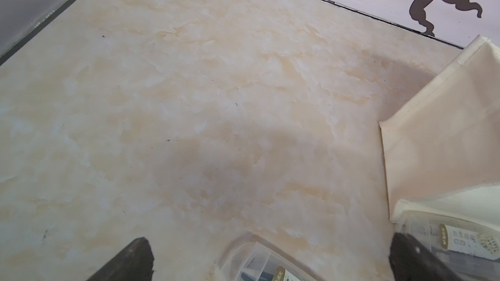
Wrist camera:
how far do the fingers have to go forward to get to the canvas bag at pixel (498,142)

102 mm.

Give the horizontal offset in the image from the fingertips to the canvas bag.

178 mm to the right.

